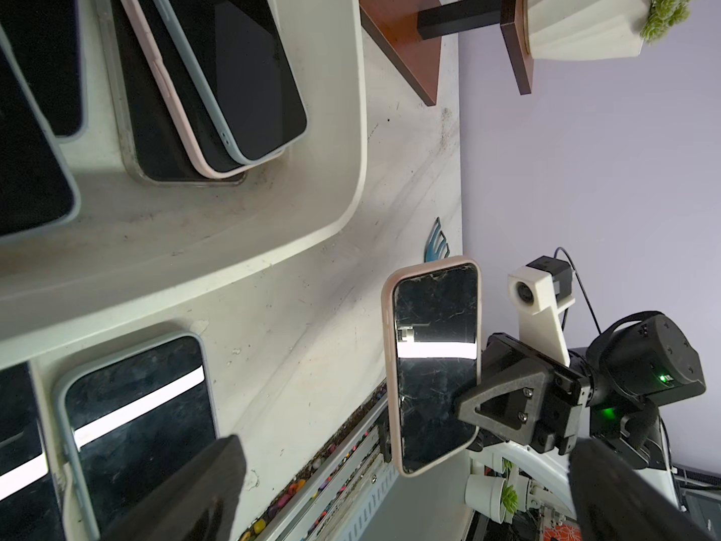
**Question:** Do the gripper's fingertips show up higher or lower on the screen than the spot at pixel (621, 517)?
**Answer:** higher

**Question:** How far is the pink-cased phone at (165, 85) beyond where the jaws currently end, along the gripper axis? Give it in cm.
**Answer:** 14.8 centimetres

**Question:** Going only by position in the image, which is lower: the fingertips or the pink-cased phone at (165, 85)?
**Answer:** the fingertips

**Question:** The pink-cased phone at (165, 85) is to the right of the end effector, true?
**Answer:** nope

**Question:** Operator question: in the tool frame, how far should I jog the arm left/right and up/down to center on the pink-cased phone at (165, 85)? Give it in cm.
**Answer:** 13.7 centimetres left / 8.6 centimetres up

